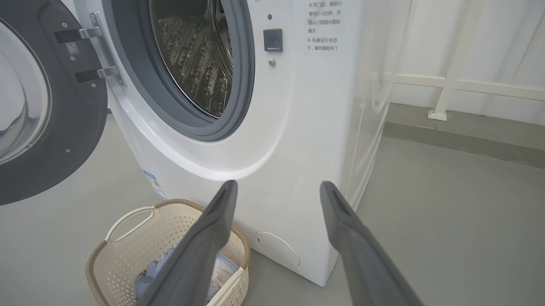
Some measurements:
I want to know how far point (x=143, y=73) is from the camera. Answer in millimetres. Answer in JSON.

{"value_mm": 411}

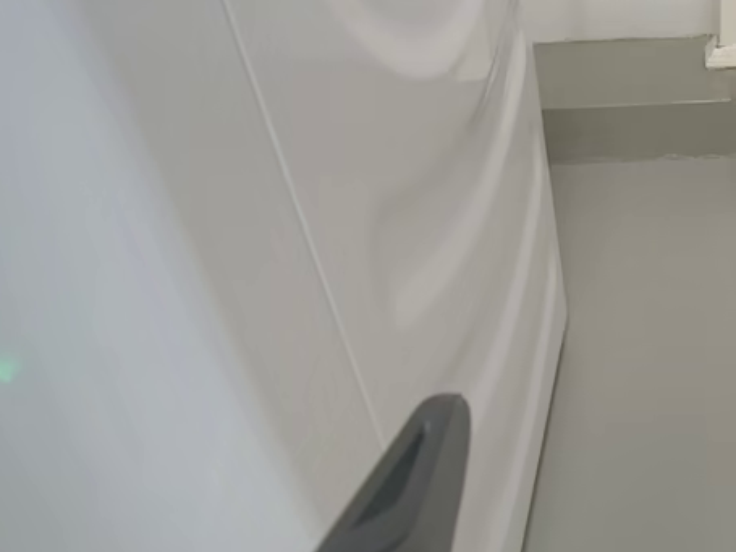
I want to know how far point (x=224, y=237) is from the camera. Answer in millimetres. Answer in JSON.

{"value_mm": 204}

